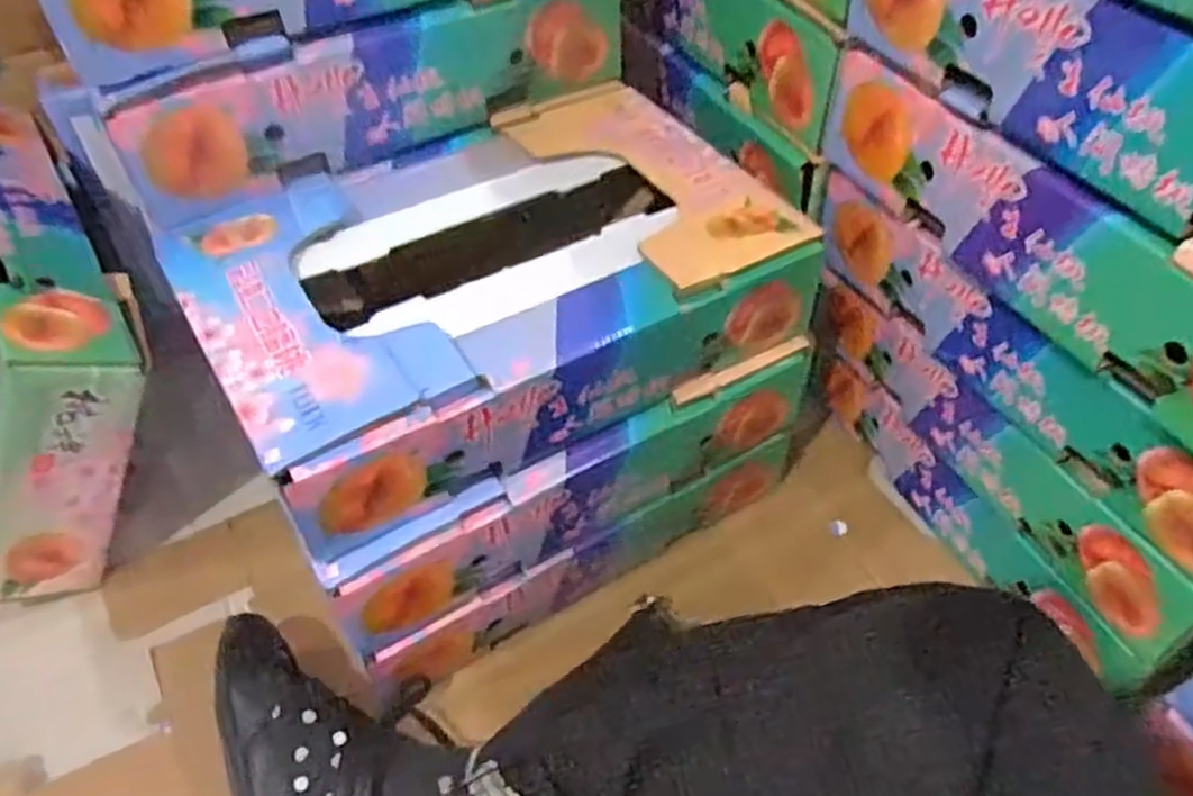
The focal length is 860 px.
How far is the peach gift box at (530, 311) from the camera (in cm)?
63.7
